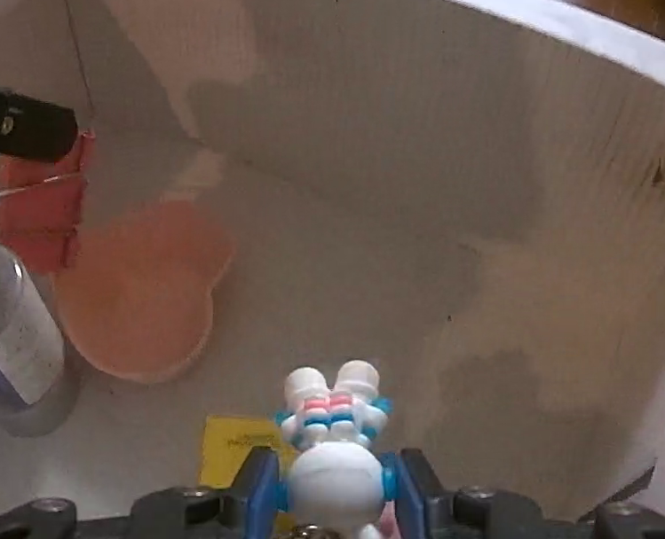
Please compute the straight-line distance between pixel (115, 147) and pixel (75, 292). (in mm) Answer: 98
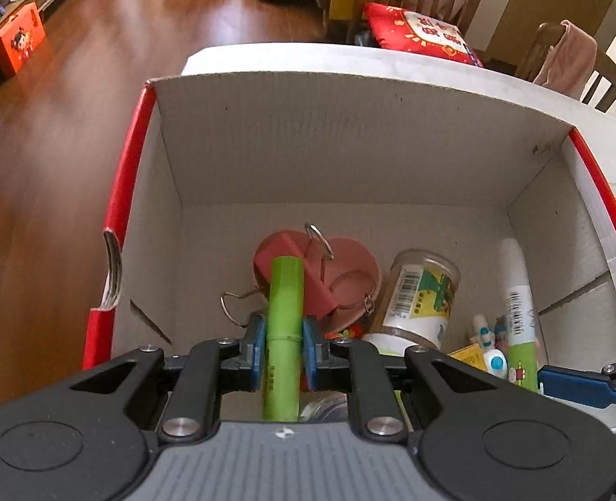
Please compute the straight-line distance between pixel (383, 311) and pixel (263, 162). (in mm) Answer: 114
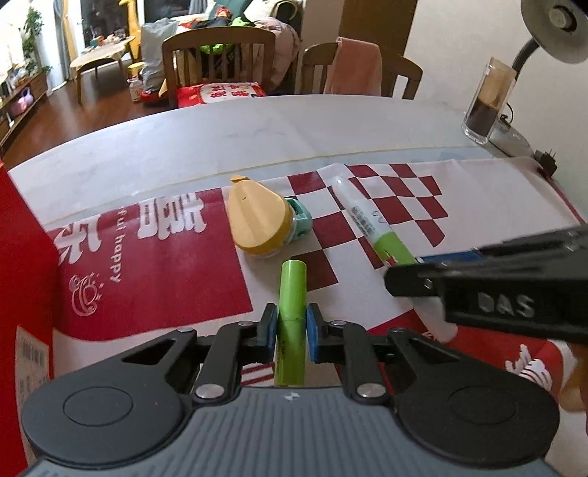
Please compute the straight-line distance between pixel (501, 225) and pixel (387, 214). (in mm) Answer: 179
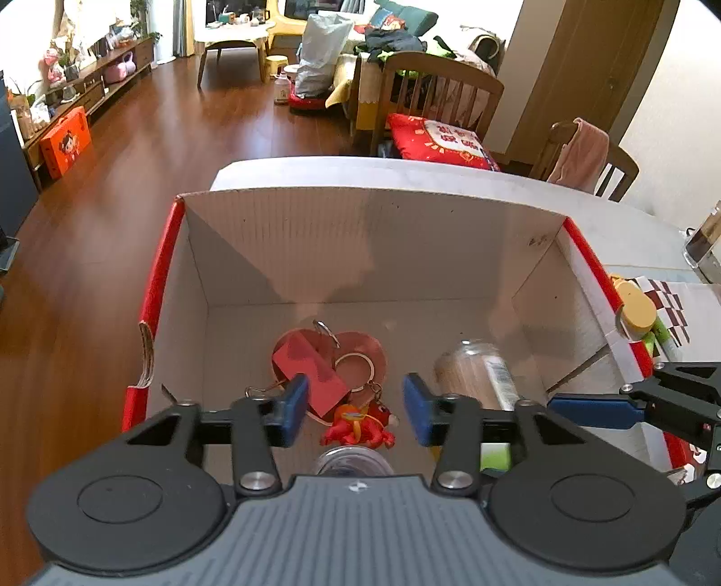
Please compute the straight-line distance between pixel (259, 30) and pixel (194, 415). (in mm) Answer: 3448
